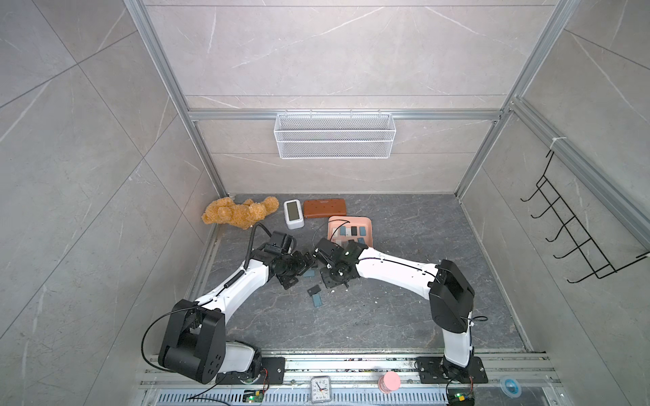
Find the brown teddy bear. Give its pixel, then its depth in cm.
(245, 215), 100.7 cm
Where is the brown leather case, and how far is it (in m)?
(312, 208), 1.148 m
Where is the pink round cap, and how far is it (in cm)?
(390, 382), 65.3 cm
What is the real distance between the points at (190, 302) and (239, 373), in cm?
36.0
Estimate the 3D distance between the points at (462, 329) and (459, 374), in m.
0.264
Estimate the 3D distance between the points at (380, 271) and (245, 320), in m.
0.554
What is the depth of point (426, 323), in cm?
85.0
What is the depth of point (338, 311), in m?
0.873
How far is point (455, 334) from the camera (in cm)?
54.6
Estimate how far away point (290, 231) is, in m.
1.095
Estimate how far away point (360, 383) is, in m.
0.741
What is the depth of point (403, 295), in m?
0.911
